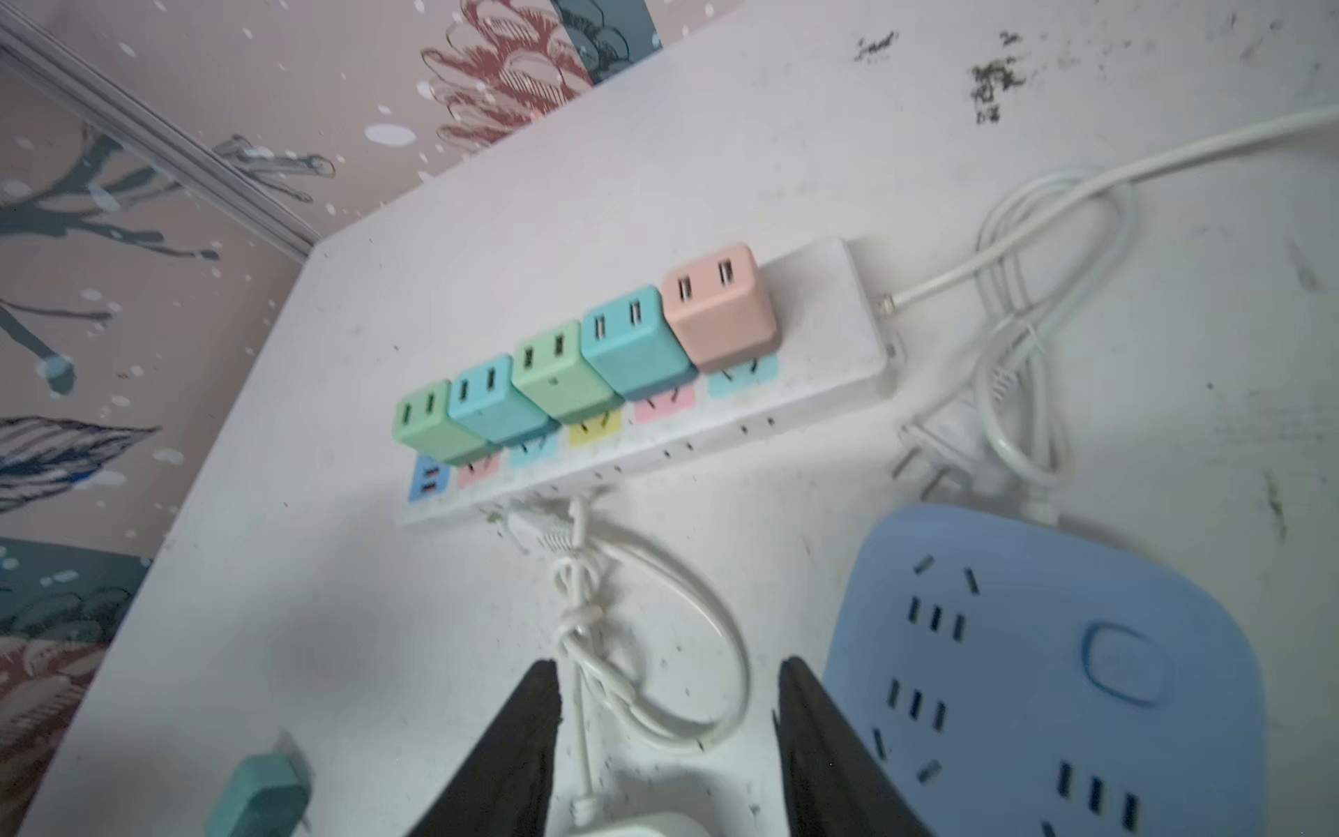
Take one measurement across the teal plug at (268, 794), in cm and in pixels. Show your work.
Real span ≈ 4.8 cm
Edges: (222, 794), (308, 794)
Apparent span = 308 - 222 = 86 px
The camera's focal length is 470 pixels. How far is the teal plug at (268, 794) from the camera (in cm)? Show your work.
Distance from the camera = focal length × real span / apparent span = 470 × 4.8 / 86 = 26.2 cm
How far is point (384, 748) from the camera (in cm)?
26.5
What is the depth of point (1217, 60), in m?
0.210
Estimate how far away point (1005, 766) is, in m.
0.129
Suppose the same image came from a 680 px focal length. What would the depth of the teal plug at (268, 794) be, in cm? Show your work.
Distance from the camera = focal length × real span / apparent span = 680 × 4.8 / 86 = 38.0 cm
